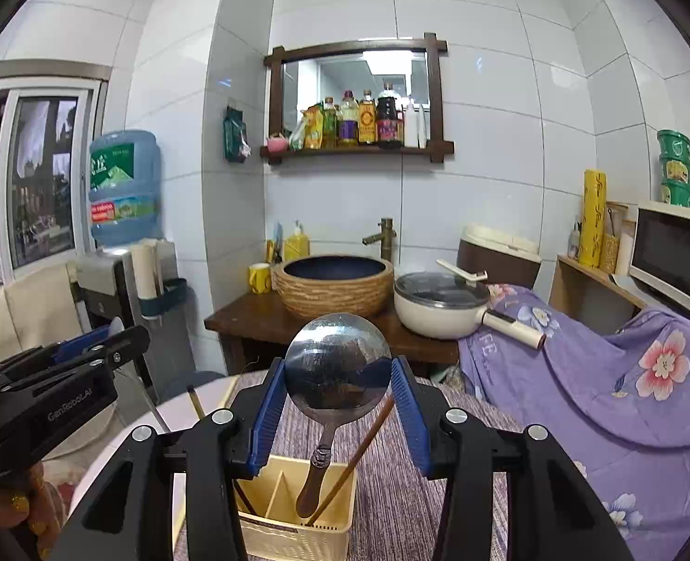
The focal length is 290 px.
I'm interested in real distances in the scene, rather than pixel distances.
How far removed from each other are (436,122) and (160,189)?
105.0 centimetres

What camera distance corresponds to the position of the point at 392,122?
0.873 m

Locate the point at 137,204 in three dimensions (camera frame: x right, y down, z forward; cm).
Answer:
(-66.8, -25.3, 71.7)

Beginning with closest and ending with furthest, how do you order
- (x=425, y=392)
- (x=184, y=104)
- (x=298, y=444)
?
(x=425, y=392) → (x=298, y=444) → (x=184, y=104)

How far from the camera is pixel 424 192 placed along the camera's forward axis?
103.2 cm

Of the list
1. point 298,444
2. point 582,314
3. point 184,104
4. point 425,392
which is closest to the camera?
point 425,392

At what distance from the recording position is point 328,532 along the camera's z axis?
5.74 inches

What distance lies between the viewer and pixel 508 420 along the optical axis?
41.8cm

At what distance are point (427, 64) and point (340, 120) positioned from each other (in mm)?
434

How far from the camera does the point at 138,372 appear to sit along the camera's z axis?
737 mm

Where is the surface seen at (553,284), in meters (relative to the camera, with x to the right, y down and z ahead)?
(0.895, 0.009, 0.980)

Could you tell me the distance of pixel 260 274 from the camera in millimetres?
1087

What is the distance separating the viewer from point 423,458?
0.214 ft

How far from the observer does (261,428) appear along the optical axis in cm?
7.4

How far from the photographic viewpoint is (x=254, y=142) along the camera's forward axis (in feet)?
3.443

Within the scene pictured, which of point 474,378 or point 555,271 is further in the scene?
point 555,271

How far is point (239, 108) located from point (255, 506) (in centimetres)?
117.4

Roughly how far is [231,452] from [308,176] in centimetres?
116.5

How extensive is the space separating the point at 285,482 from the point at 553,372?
0.642 m

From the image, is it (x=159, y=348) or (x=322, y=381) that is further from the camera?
(x=159, y=348)

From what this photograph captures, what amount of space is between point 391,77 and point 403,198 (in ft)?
1.714

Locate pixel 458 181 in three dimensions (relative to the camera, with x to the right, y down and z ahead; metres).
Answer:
(0.435, -0.383, 0.988)

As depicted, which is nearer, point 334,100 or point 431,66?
point 431,66
